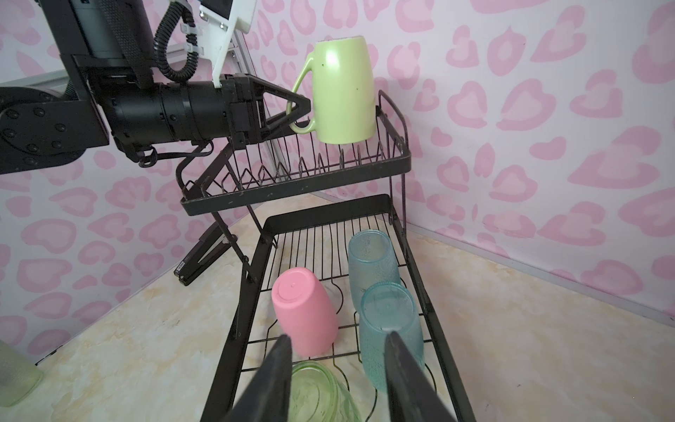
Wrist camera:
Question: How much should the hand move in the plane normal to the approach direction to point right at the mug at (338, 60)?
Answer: right 0.7 centimeters; up 11.0 centimeters

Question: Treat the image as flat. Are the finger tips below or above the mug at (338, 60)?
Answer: below

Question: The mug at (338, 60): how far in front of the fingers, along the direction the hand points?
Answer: 24.2 centimeters

